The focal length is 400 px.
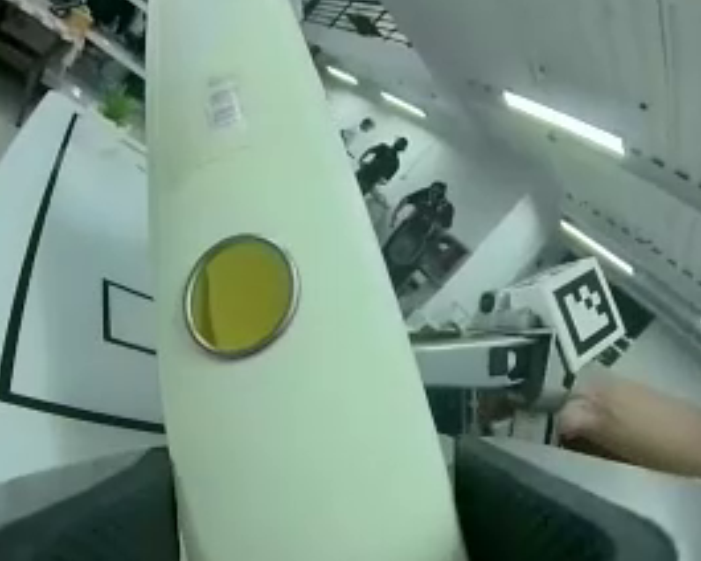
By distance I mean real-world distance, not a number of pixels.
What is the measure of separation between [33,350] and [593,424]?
37.5cm

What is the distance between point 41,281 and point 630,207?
5.246 metres

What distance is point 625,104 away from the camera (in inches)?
106.52

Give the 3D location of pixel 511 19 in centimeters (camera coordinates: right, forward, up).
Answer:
(138.8, 286.5, 213.9)

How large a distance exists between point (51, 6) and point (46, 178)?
257.8cm

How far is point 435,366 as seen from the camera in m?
0.230

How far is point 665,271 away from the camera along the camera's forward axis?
14.868 ft

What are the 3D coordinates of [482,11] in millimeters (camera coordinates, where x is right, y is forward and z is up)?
(1213, 3045, 2339)

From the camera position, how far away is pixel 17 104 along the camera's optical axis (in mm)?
1873

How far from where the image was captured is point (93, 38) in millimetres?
2138

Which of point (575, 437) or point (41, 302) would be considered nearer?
point (41, 302)

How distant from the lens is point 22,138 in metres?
0.307

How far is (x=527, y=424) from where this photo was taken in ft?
0.838

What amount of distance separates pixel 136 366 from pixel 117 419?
48mm

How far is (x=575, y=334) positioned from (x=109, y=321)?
309 mm

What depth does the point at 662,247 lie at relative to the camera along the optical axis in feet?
13.852

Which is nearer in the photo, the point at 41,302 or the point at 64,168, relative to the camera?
the point at 41,302

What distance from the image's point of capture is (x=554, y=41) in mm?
2719

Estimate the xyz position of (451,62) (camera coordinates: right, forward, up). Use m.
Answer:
(1.224, 4.294, 2.548)

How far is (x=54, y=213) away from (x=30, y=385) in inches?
6.98
